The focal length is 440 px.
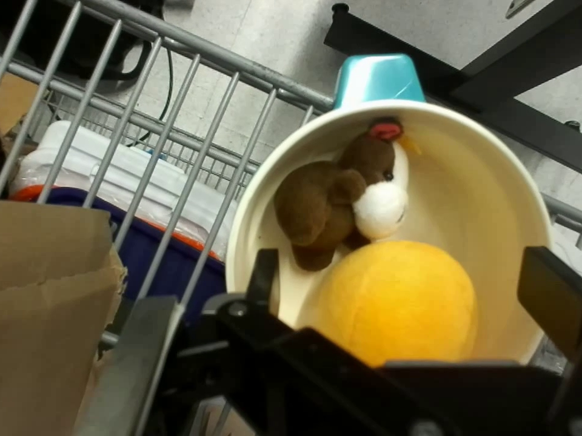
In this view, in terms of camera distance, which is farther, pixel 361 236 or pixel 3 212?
pixel 361 236

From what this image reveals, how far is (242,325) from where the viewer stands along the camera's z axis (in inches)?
4.37

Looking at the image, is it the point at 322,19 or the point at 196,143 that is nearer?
the point at 196,143

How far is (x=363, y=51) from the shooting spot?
85.5 cm

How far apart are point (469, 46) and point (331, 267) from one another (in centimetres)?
91.3

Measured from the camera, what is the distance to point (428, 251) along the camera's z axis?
0.179m

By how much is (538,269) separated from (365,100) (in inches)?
3.36

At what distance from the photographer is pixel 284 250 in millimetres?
198

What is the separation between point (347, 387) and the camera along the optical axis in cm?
8.2

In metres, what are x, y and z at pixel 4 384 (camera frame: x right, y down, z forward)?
(-0.095, 0.056, 0.156)

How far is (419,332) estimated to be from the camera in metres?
0.158

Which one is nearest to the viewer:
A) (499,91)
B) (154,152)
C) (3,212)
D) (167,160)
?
(3,212)

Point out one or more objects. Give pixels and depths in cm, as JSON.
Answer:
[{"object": "cream bowl", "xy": [480, 182], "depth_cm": 17.8}, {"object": "yellow round plush toy", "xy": [404, 303], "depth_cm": 16.0}]

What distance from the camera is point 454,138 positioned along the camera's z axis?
171 millimetres

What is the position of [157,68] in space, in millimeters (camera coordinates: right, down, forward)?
(-273, -308, 937)

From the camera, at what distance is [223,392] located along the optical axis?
0.117 m

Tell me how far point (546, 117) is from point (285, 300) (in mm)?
877

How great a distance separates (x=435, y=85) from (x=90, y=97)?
76.9cm
